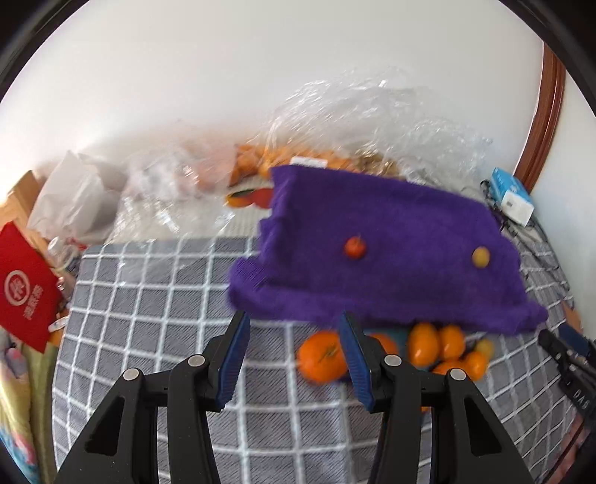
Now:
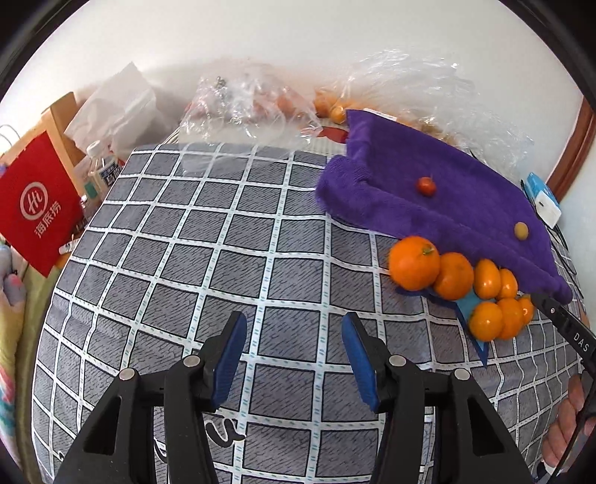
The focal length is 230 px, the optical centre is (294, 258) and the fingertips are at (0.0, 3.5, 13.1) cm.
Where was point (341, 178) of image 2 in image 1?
[244, 283]
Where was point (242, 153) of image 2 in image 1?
[169, 252]
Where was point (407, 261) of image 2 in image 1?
[311, 365]
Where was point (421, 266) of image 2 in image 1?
[323, 369]
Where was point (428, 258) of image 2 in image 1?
[330, 360]
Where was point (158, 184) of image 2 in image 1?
[107, 292]
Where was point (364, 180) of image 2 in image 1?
[266, 282]
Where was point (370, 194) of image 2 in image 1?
[274, 297]
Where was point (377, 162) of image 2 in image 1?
[299, 233]
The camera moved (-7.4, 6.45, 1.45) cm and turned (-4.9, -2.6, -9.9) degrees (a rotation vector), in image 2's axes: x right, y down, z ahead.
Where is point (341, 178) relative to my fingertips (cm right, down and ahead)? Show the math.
In image 1: (244, 283)
Lens distortion: small
With the camera's turn undone = (244, 283) rotated by (4.9, 2.6, 9.9) degrees = (253, 255)
Parallax in x = 253 - 341 = -88 px
Pixels from centre = 253 - 294 = -41 px
Depth = (focal length * move right - pixels from centre * move ahead) / parallax = (230 * (-7.4) - (-41) * 1.45) / (-88) = (-1702 - (-59.45)) / (-88) = -1642.55 / (-88) = 18.7 cm
Right of the camera ≈ 4.0 cm
Down from the camera ≈ -6.9 cm
Offset = (right, down, depth) - fingertips = (4.0, -6.9, 18.7) - (0.0, 3.5, 13.1) = (4.0, -10.4, 5.6) cm
Is that point where the fingertips would close? no
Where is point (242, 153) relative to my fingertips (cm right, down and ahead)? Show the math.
In image 1: (169, 252)
Lens distortion: too large to triangulate
Depth ≈ 23.2 cm
Right of the camera ≈ -5.8 cm
Down from the camera ≈ -11.7 cm
Offset = (right, down, depth) - fingertips = (-5.8, -11.7, 23.2) - (0.0, 3.5, 13.1) = (-5.8, -15.2, 10.1) cm
Is that point where the fingertips would close? no
